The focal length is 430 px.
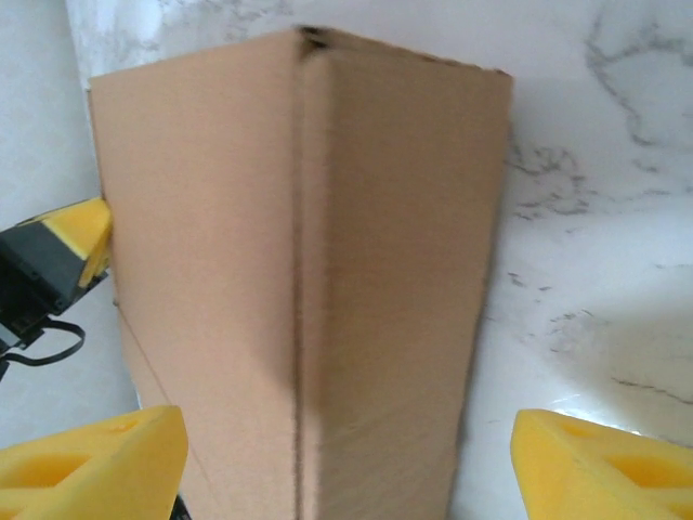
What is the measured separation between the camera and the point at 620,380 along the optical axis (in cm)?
9.3

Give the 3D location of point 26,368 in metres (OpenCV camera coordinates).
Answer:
(-0.481, 0.158, 0.634)

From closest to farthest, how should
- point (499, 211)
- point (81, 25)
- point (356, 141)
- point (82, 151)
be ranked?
point (356, 141), point (499, 211), point (81, 25), point (82, 151)

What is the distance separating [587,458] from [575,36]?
3.23 inches

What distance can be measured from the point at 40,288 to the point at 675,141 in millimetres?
348

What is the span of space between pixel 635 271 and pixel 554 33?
0.054 m

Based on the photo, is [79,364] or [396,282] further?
[79,364]

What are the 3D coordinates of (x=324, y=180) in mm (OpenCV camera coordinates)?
(-4, -14, 70)

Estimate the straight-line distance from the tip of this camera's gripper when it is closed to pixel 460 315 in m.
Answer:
0.038

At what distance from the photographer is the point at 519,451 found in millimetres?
90

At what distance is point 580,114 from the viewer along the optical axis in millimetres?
90

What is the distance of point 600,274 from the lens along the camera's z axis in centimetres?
9.2

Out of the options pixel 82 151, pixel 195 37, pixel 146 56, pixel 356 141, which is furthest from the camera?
pixel 82 151

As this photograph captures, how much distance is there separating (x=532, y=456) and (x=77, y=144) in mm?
767

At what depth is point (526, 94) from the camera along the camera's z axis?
0.099 m

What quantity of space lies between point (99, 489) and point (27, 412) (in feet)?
2.468

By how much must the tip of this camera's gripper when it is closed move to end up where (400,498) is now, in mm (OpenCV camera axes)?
(14, 29, 24)

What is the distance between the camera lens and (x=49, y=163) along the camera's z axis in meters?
0.640

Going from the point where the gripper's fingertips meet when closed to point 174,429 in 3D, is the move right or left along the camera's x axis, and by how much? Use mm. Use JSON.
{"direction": "left", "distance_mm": 36}

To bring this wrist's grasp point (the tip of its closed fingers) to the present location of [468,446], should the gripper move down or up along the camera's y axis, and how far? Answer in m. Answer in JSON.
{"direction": "down", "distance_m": 0.021}

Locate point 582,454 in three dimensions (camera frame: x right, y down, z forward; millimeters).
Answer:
(38, 31, 68)

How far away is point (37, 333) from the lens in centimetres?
29.4

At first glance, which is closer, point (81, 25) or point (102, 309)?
point (81, 25)

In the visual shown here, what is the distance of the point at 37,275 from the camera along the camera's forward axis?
0.286 m

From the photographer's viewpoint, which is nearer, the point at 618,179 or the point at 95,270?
the point at 618,179

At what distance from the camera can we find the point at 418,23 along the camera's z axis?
120mm

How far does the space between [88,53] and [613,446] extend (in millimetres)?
652
